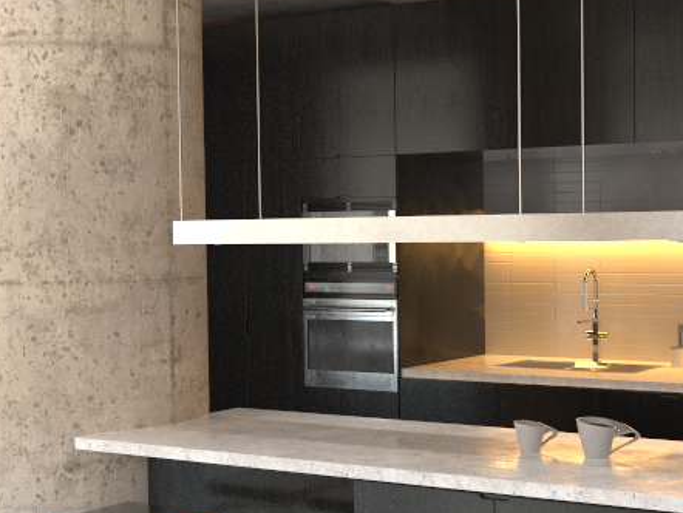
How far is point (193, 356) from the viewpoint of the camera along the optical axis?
19.2 feet

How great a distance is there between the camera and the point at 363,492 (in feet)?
15.1

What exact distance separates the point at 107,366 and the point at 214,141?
10.5 feet

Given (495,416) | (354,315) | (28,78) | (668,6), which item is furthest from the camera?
(354,315)

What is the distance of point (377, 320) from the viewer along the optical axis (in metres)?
7.88

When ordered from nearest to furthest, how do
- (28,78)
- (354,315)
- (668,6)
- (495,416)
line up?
(28,78), (668,6), (495,416), (354,315)

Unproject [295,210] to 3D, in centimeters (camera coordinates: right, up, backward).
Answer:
(-27, 27, -820)

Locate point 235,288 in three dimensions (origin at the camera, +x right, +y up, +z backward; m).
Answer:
(-0.65, -0.20, -8.48)

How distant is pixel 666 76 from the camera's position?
6.84 metres

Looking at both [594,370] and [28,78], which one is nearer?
[28,78]

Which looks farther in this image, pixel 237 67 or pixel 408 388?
pixel 237 67

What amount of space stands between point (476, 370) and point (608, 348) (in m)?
0.96

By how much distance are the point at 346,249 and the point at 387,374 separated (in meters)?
0.77

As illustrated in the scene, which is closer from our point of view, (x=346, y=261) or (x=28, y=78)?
(x=28, y=78)

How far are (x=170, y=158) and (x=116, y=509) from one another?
1.46 meters

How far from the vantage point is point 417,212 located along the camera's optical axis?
798cm

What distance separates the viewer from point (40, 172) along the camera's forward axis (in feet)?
18.1

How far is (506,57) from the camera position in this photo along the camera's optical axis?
7.36 metres

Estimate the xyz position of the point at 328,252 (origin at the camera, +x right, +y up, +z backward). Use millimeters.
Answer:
(-75, 22, -8078)

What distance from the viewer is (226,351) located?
854 centimetres

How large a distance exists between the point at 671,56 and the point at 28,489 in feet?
12.2

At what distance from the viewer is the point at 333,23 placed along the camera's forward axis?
801 cm

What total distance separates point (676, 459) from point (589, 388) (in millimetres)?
2531
